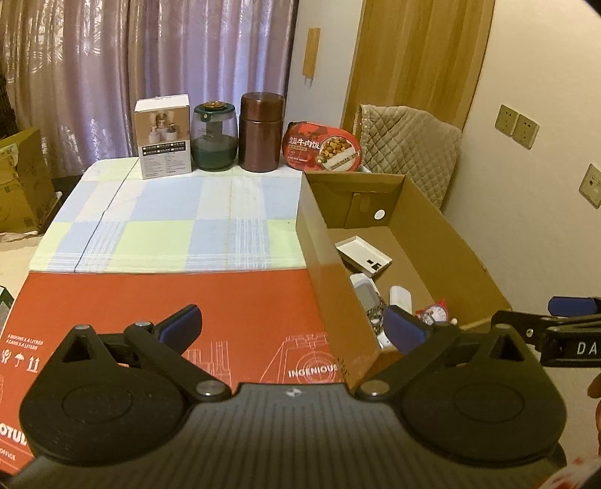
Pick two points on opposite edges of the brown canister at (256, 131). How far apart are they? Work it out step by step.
True span ≈ 10.9 cm
Edges: (239, 130), (282, 133)
Apparent span = √((282 − 239)² + (133 − 130)²) = 43 px
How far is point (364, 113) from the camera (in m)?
0.72
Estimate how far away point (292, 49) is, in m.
1.24
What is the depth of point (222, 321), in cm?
38.5
